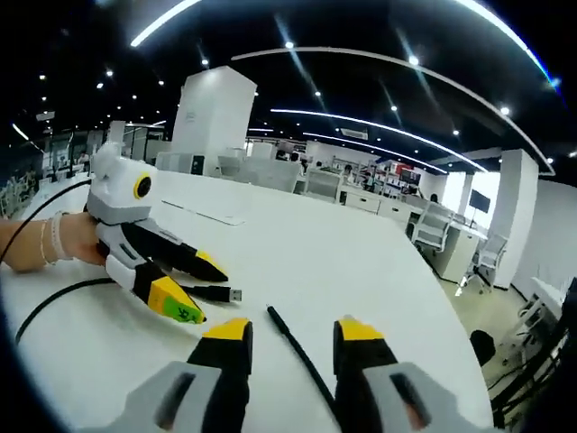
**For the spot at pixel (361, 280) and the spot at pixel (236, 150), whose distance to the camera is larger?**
the spot at pixel (236, 150)

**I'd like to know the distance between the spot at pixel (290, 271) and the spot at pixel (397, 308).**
around 16.1 cm

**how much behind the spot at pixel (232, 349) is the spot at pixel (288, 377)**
around 4.5 cm

